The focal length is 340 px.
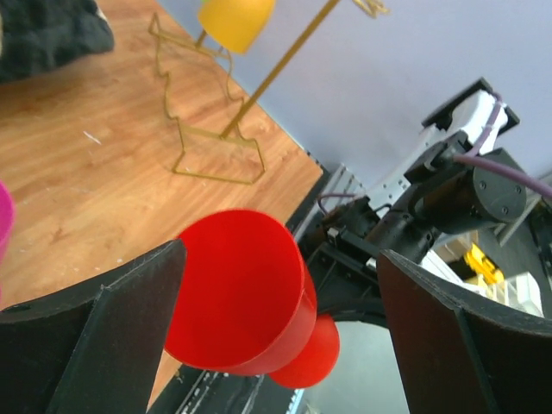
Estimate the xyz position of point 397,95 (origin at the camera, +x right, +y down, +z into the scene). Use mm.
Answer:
(248, -245, 716)

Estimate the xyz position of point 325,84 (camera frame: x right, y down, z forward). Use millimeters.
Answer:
(101, -285, 764)

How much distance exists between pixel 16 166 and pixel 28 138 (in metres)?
0.046

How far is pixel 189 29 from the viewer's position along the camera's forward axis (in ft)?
2.693

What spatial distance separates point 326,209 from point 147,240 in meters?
0.391

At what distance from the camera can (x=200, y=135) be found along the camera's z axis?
601mm

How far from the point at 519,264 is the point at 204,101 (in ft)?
13.568

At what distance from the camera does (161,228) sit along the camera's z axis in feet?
1.517

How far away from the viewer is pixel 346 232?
314 mm

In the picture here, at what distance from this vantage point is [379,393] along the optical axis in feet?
1.769

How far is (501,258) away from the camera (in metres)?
3.402

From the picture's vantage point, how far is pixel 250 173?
0.627m

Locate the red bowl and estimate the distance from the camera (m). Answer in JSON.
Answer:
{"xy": [241, 297], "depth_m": 0.172}

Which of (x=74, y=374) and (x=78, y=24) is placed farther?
(x=78, y=24)

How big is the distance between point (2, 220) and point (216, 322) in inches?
6.41

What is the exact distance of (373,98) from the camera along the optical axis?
73.9 cm

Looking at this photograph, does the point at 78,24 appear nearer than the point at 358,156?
Yes
